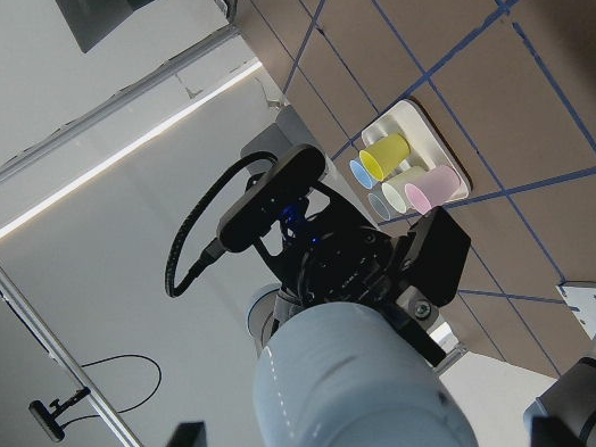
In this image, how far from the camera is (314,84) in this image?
1323 mm

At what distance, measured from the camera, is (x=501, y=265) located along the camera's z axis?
1.072 m

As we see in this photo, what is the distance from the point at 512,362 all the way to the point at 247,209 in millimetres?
1256

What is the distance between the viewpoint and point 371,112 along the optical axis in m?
1.142

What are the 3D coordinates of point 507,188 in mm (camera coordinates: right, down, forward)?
(356, -60, 874)

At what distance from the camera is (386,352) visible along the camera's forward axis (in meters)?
0.182

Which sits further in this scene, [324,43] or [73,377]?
[73,377]

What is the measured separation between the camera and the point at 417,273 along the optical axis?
0.801 ft

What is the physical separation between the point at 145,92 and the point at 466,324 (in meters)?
1.111

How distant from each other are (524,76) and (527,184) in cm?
20.5

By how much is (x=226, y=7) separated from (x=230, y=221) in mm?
1345

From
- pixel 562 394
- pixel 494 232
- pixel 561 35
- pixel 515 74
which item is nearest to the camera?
pixel 561 35

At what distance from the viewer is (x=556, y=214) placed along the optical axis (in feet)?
2.628

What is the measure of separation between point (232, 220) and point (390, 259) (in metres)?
0.106

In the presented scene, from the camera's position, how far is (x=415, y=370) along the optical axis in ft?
0.560

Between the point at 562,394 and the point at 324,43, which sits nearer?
the point at 562,394

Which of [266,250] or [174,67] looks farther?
[174,67]

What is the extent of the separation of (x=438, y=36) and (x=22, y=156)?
116.3 cm

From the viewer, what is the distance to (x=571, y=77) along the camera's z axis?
0.611 meters

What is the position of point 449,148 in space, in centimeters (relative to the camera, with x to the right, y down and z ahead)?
(27.9, -13.8, 95.5)

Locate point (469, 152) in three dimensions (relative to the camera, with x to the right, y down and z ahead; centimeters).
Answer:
(30.0, -12.4, 91.0)

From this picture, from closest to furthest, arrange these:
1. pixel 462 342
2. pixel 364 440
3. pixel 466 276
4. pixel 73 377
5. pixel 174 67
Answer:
pixel 364 440
pixel 466 276
pixel 73 377
pixel 174 67
pixel 462 342

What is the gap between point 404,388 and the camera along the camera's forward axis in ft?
0.526
